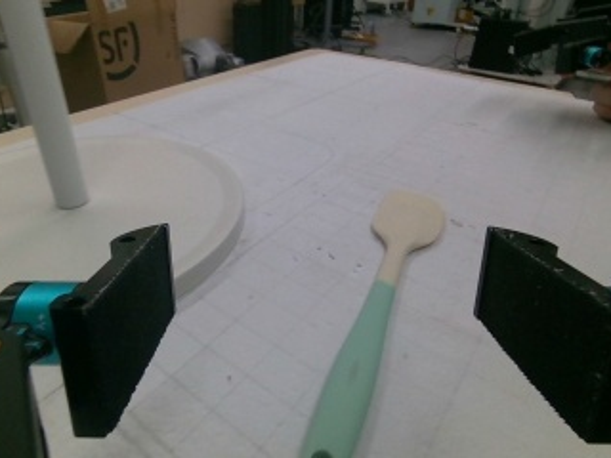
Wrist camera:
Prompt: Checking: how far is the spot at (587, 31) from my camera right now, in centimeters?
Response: Its depth is about 41.7 centimeters.

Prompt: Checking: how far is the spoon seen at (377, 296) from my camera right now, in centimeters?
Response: Its depth is about 20.9 centimeters.

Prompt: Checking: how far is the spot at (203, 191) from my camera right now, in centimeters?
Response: Its depth is about 26.9 centimeters.

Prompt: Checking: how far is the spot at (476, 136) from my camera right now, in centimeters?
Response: Its depth is about 40.4 centimeters.

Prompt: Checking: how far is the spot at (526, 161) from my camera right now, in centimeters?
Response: Its depth is about 36.2 centimeters.

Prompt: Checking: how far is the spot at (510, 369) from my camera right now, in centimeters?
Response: Its depth is about 18.1 centimeters.

